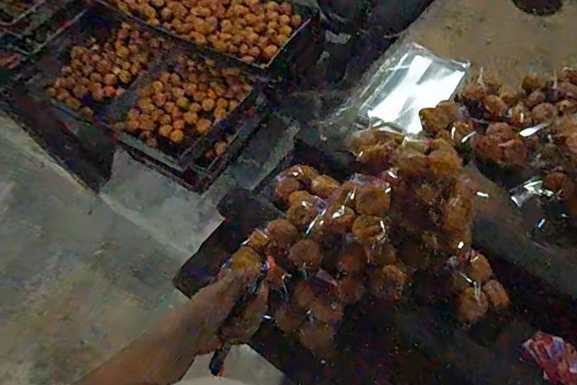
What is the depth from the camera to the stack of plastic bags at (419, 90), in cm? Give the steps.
Opposite edges: (420, 44), (370, 121)
True size across the view ≈ 16.8 cm
Apparent size = √((420 - 370)² + (121 - 44)²) = 92 px
Focal length ≈ 450 px
Depth = focal length · true size / apparent size = 450 · 16.8 / 92 = 82.2 cm
